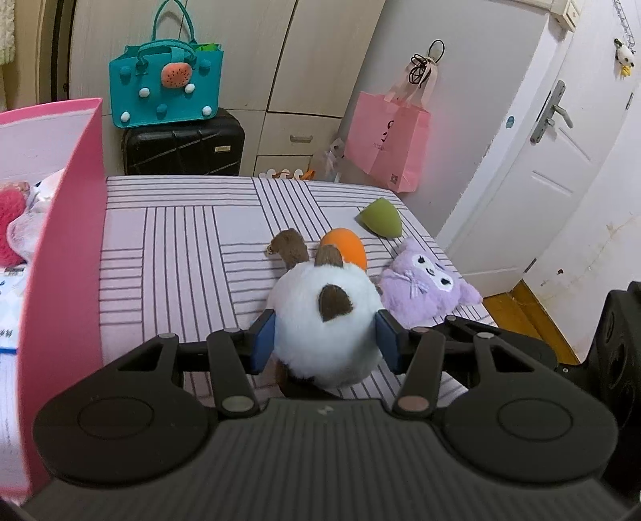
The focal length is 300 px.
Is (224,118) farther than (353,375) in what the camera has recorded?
Yes

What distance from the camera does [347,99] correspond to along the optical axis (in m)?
1.092

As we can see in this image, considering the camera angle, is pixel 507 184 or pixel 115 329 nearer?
pixel 115 329

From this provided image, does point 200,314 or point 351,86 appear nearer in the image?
point 200,314

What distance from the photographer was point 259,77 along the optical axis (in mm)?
860

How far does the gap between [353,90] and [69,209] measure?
1.169 metres

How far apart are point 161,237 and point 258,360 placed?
18.6 centimetres

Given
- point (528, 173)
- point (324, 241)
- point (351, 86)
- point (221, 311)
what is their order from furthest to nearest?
point (351, 86) > point (528, 173) > point (324, 241) > point (221, 311)

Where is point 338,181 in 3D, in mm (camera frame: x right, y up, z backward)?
(62, 259, -1149)

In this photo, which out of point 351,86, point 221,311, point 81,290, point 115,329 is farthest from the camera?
point 351,86

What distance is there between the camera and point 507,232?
978 mm

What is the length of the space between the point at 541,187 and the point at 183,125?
1165 millimetres

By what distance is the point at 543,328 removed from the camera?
128.6 cm

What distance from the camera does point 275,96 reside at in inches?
37.12

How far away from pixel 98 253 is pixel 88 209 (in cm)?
4.5

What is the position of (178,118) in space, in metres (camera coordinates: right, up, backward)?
(-0.375, 0.334, -0.659)

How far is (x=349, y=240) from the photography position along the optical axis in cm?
26.1

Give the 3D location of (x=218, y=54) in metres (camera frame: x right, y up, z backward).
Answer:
(-0.257, 0.475, -0.591)

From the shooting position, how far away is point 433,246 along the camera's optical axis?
0.365 metres

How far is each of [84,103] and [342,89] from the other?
40.95 inches

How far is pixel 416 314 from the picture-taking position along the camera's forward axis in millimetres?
233

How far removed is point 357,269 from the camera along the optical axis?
16.6cm

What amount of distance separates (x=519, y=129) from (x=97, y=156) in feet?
2.833
